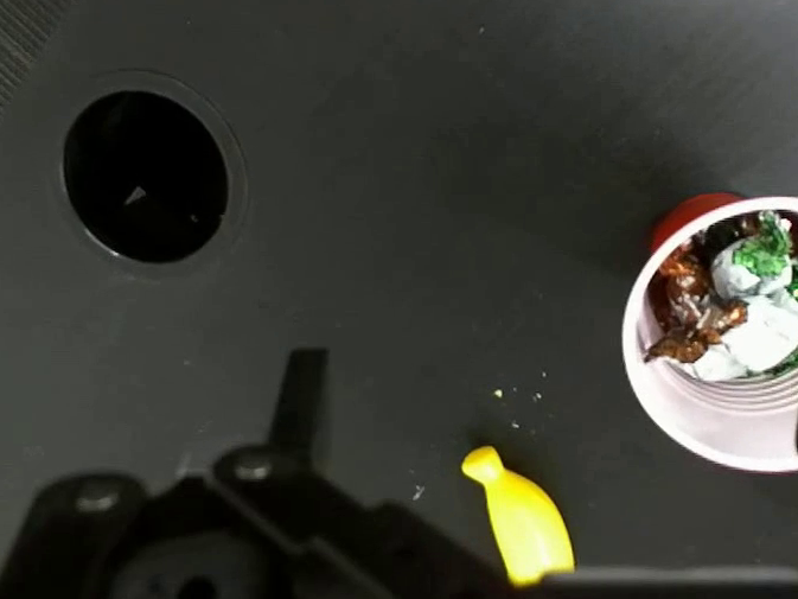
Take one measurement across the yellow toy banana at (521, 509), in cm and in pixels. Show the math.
Real size ≈ 2.8 cm
Endpoints: (490, 524), (550, 497)
Apparent size = √((550 - 490)² + (524 - 497)²) = 66 px
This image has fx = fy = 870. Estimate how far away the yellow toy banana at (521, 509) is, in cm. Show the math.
Depth = focal length × real size / apparent size = 870 × 2.8 / 66 = 36.9 cm
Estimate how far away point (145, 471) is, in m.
0.414
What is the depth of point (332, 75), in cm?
33.3
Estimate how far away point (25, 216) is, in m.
0.371
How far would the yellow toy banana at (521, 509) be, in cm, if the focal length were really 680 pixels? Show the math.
Depth = focal length × real size / apparent size = 680 × 2.8 / 66 = 28.8 cm
